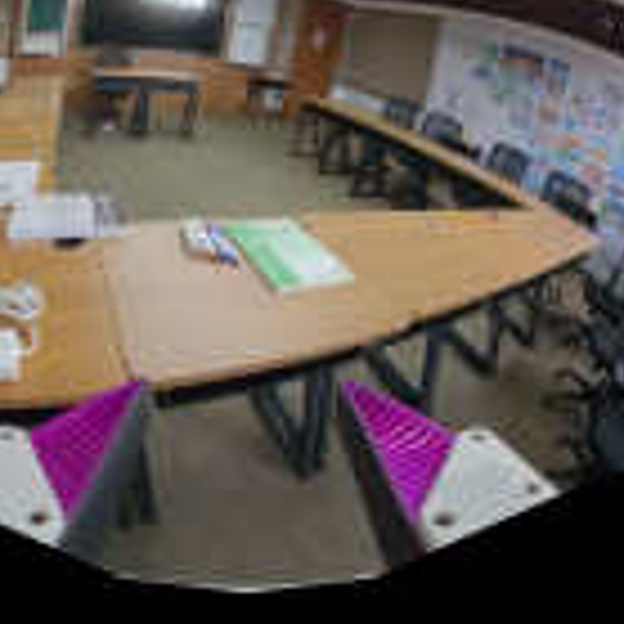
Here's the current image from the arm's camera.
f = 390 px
(1) I want the depth gap: how far behind the wooden table at pixel (195,312) is the dark screen at pixel (150,6)? Give it in m. Number only.
Solution: 3.31
(2) Is it the surface at (136,51) or the surface at (572,285) that's farther from the camera?
Solution: surface at (136,51)
(3) So how far away from us is the surface at (442,24) in this picture? Give it in m. Number only.
Solution: 4.70
(4) Out of the surface at (276,92) and the surface at (177,473), which is closer in?
Solution: surface at (177,473)
